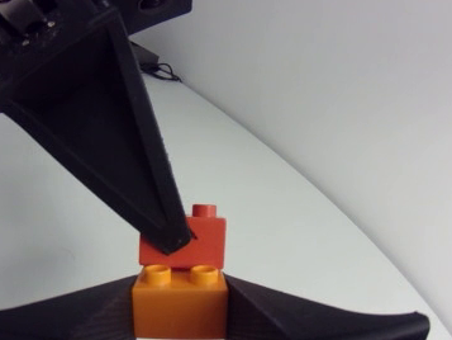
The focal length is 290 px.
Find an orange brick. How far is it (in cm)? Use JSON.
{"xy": [179, 297], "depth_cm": 9.3}
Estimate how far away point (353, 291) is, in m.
0.411
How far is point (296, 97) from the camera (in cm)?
62.2
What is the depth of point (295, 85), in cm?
61.4
